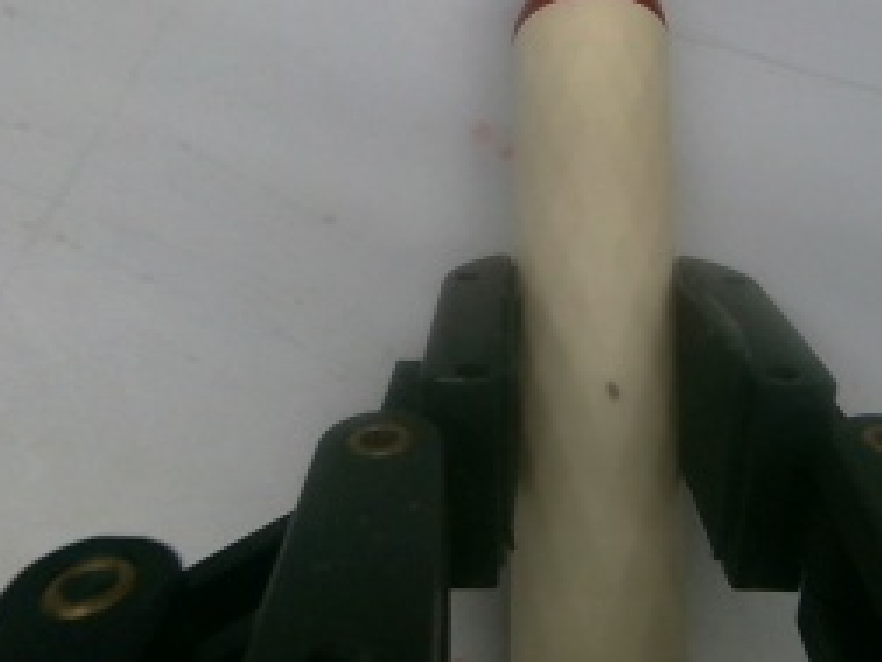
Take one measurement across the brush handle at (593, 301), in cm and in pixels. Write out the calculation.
True span ≈ 1.8 cm
Opposite edges: (523, 301), (670, 301)
Span in pixels = 670 - 523 = 147 px
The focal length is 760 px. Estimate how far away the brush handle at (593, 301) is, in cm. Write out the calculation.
Distance from the camera = focal length · true span / span in pixels = 760 · 1.8 / 147 = 9.3 cm
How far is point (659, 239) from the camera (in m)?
0.09
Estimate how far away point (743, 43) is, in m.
0.14
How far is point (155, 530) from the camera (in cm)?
10.6
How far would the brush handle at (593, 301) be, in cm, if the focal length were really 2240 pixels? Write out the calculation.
Distance from the camera = focal length · true span / span in pixels = 2240 · 1.8 / 147 = 27.4 cm
